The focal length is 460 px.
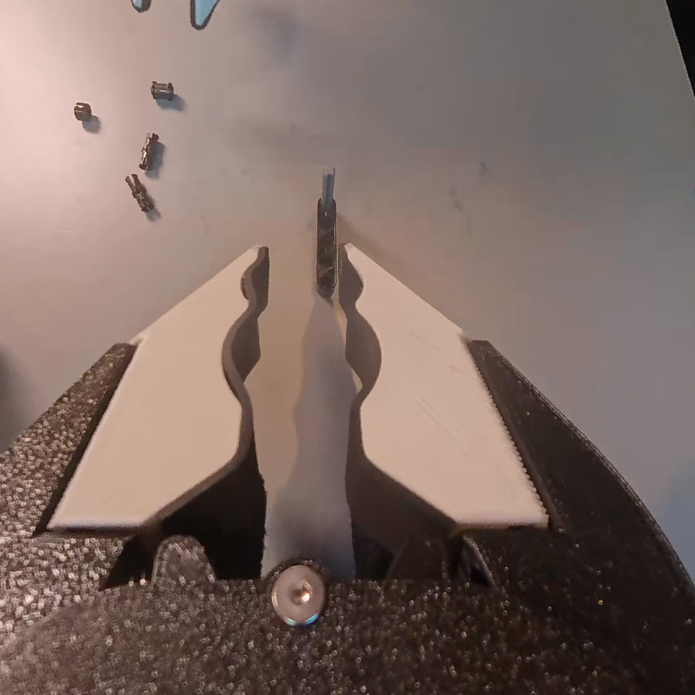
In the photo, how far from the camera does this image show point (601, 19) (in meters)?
0.225

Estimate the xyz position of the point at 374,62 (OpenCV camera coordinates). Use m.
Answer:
(0.012, -0.134, 0.205)

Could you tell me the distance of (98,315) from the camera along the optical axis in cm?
16.6

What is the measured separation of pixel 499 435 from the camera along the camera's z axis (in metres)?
0.080

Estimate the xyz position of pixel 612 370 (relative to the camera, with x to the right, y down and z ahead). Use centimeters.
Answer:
(9.8, 0.7, 18.5)

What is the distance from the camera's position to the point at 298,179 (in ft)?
0.616

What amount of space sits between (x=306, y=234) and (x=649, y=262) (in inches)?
5.52

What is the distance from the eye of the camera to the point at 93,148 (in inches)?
7.09

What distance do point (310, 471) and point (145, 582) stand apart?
0.100 metres

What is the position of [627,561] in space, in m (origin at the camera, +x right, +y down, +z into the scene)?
(0.035, 0.027, 0.065)

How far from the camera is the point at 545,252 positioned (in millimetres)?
193

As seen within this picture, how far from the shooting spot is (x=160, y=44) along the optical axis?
0.639 feet

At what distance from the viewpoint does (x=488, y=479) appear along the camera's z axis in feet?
0.241

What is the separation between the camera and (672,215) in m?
0.203
